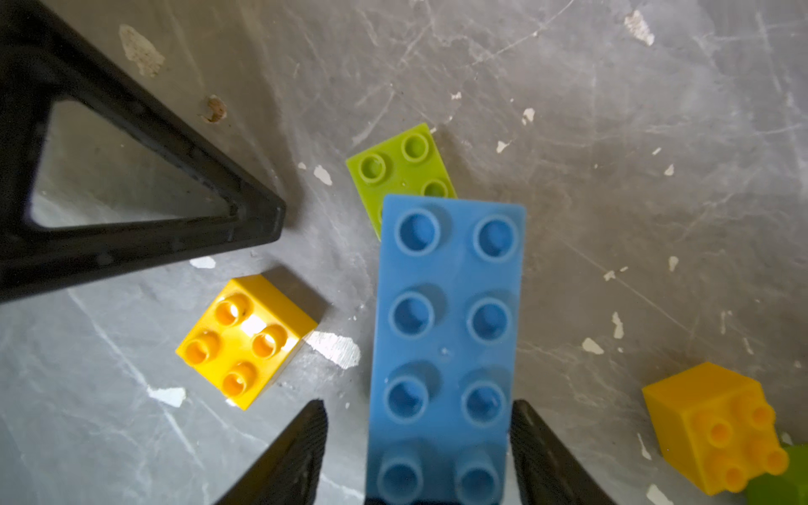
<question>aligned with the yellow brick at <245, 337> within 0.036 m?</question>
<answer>no</answer>
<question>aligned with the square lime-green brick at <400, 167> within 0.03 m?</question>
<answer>no</answer>
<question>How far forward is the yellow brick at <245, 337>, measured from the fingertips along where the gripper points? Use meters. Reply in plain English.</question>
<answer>Around 0.014 m forward.</answer>
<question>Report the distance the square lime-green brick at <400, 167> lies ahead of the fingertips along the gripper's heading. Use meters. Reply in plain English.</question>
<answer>Looks like 0.039 m.</answer>
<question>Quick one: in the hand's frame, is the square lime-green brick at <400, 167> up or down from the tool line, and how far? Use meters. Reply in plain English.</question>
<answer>Shift 0.069 m up.</answer>
